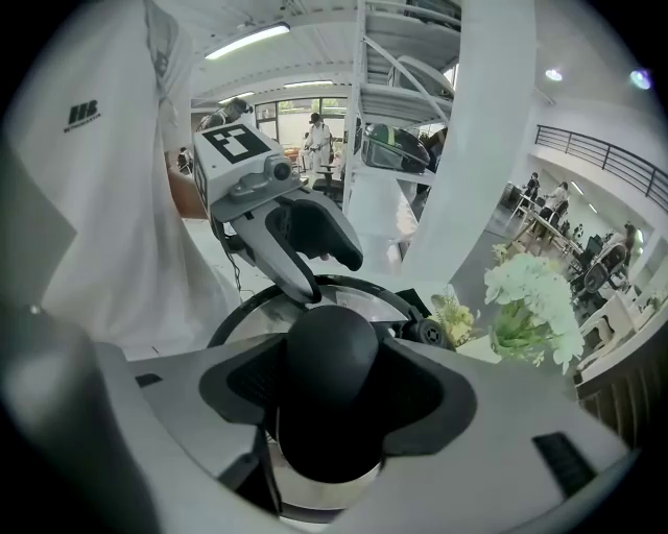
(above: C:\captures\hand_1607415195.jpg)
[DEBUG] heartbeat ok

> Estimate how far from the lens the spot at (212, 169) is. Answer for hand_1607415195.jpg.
about 3.8 inches
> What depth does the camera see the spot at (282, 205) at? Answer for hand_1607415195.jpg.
about 6.2 inches
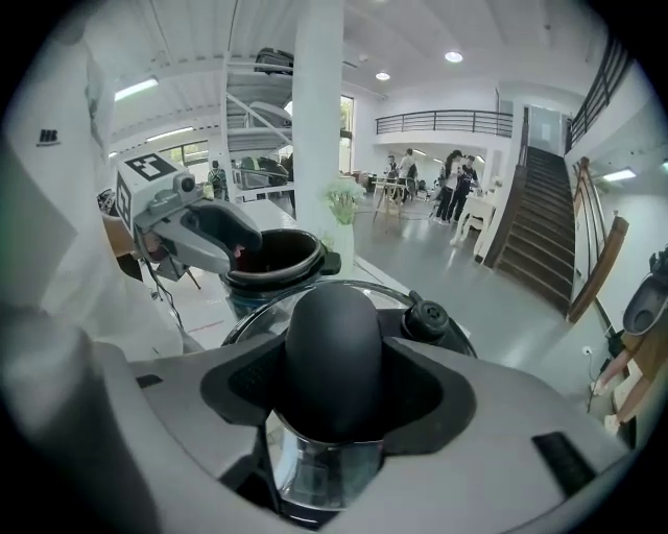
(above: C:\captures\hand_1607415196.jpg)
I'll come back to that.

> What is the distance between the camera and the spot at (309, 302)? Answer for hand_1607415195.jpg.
about 4.7 inches
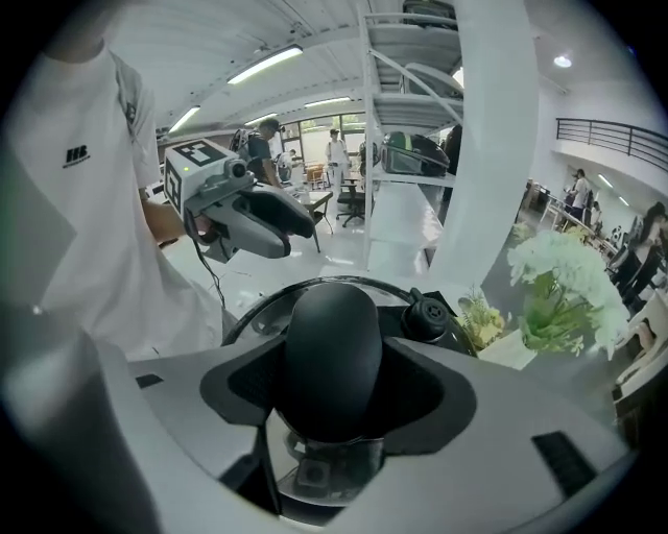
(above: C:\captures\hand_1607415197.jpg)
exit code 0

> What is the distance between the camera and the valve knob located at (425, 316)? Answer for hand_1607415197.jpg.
about 4.6 inches
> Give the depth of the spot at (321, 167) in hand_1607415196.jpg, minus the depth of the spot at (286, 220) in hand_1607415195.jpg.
30.6 inches
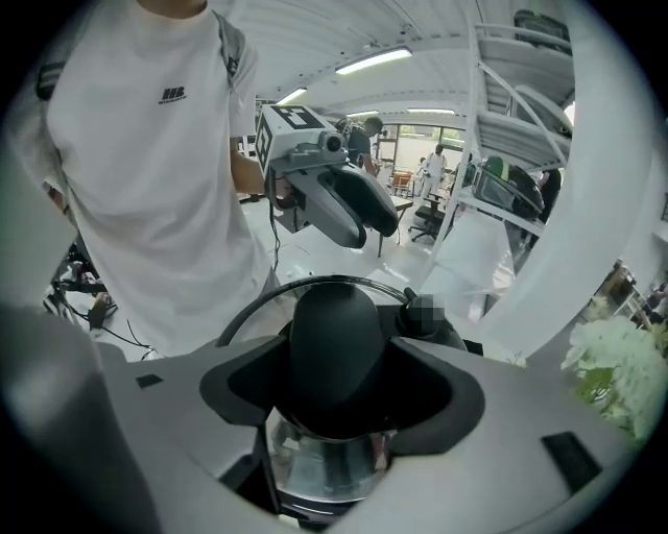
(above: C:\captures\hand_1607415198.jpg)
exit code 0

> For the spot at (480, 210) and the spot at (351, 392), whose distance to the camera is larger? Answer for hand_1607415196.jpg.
the spot at (480, 210)
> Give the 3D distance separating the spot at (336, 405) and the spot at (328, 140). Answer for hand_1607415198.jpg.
about 9.0 inches
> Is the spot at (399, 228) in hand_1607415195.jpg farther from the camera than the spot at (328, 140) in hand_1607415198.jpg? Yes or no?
yes
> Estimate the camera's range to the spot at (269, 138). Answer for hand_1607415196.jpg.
about 43.1 inches
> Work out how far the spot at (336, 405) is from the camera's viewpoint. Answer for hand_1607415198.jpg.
about 2.7 inches
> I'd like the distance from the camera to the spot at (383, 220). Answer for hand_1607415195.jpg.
about 48.1 inches
